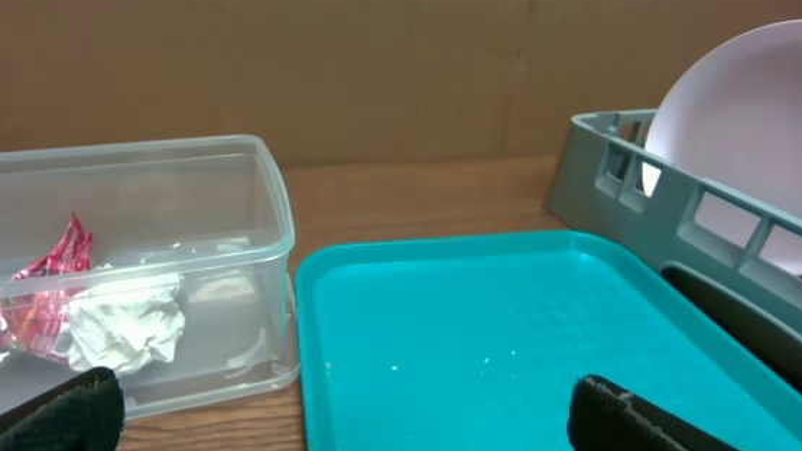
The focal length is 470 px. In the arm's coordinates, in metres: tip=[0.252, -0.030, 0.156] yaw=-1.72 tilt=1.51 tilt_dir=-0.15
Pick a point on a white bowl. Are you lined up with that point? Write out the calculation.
White bowl: pixel (730, 125)
Spot straight below the gripper: below the image
Offset right in the image ≈ 0.312 m
Offset up in the image ≈ 0.305 m
Image right, in the arm's axes = (cos(yaw), sin(yaw)) = (cos(-1.72), sin(-1.72)) = (-0.149, -0.989)
Image up, in the arm's axes = (-sin(yaw), cos(yaw)) = (0.989, -0.149)
Move = offset right * image right + offset up * image up = 0.312 * (-0.149, -0.989) + 0.305 * (0.989, -0.149) = (0.255, -0.354) m
Goal = tip + move = (0.252, -0.030) + (0.255, -0.354) = (0.507, -0.384) m
Length of the move = sqrt(0.255^2 + (-0.354)^2) = 0.436 m
Lined up (within 0.02 m)? 0.436 >= 0.02, so no
